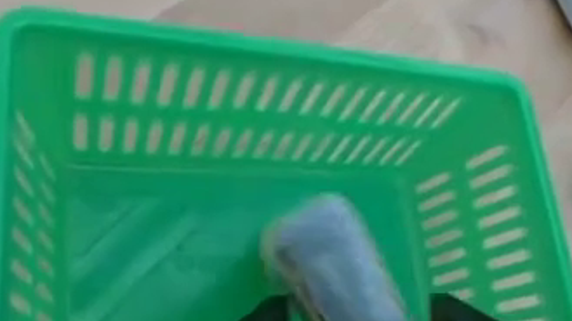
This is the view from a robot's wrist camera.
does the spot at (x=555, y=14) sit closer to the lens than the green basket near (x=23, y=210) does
no
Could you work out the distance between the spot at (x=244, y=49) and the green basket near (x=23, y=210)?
about 66mm
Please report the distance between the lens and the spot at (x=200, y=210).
about 188mm
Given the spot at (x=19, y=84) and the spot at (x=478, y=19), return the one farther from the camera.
the spot at (x=478, y=19)
